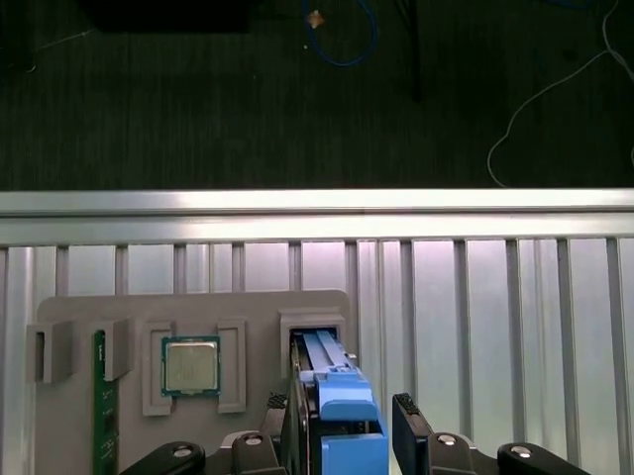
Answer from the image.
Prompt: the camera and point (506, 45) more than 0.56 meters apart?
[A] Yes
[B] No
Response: A

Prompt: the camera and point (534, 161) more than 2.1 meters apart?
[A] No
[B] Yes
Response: A

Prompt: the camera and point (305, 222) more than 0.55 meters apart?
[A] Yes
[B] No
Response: B

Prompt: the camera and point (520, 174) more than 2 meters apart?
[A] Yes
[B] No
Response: B

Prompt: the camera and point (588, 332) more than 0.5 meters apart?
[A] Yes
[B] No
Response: B

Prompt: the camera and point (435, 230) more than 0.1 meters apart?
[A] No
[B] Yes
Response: B

